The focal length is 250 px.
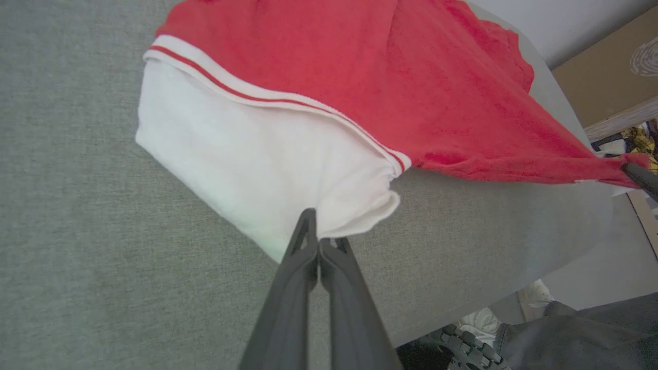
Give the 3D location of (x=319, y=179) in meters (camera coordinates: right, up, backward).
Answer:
(-0.005, -0.001, -0.157)

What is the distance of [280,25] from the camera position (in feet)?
0.62

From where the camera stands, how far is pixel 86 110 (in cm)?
12.6

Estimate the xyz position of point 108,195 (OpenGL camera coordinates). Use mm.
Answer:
(-108, -9, -123)

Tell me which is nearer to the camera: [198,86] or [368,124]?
[198,86]

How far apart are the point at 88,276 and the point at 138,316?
3.0 centimetres

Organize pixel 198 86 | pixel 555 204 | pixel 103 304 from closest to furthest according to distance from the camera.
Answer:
pixel 103 304 < pixel 198 86 < pixel 555 204

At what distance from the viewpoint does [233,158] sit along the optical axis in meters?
0.14

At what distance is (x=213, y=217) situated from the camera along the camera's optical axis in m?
0.14

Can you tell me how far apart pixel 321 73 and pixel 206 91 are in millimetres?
86

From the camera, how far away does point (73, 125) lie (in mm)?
123

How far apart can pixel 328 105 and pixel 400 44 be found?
12.2 centimetres

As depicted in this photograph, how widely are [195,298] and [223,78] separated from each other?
0.12 meters

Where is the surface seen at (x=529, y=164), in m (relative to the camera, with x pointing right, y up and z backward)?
(0.203, 0.014, -0.249)

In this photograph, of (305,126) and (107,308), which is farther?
(305,126)

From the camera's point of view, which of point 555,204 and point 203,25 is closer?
point 203,25

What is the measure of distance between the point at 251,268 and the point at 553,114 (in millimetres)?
506

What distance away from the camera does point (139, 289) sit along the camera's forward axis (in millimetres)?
121

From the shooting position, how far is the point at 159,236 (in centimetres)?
12.9

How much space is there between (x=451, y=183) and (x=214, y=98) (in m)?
0.20

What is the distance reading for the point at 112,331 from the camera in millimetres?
113

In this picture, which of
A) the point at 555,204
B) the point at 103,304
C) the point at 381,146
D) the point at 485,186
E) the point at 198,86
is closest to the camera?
the point at 103,304

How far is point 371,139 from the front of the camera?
0.18 metres
